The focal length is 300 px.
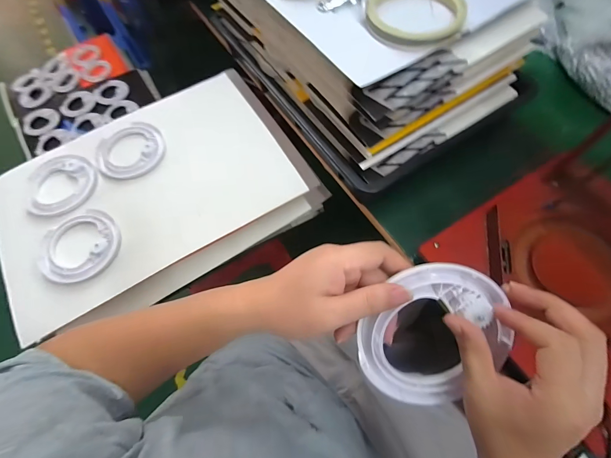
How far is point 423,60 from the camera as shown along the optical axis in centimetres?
39.3

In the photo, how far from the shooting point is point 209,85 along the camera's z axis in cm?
70.9

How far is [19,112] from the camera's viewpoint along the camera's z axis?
4.339 feet

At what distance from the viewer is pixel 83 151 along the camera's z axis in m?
0.593

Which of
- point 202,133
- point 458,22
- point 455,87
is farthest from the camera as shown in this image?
point 202,133

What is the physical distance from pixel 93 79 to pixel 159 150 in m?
1.141

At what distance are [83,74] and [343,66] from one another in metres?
1.537

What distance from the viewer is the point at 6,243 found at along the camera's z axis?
1.739 ft

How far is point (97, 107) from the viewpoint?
1246mm

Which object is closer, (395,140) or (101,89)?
(395,140)

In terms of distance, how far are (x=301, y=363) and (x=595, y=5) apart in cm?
92.3

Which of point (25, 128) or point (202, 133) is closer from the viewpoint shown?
point (202, 133)

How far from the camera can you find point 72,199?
559 millimetres

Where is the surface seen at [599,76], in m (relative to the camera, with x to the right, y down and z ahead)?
(0.530, -0.275, 0.546)

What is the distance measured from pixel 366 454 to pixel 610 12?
0.951 metres

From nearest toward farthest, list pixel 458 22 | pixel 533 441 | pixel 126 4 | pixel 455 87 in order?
pixel 533 441
pixel 458 22
pixel 455 87
pixel 126 4

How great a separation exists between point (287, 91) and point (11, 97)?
5.133 feet

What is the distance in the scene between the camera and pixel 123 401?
0.262m

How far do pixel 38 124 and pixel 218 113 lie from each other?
3.291 feet

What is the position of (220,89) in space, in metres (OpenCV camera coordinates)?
(-0.202, -0.332, 0.718)

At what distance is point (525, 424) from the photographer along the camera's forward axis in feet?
0.691

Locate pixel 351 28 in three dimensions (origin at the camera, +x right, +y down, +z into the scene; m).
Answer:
(0.062, -0.268, 0.405)
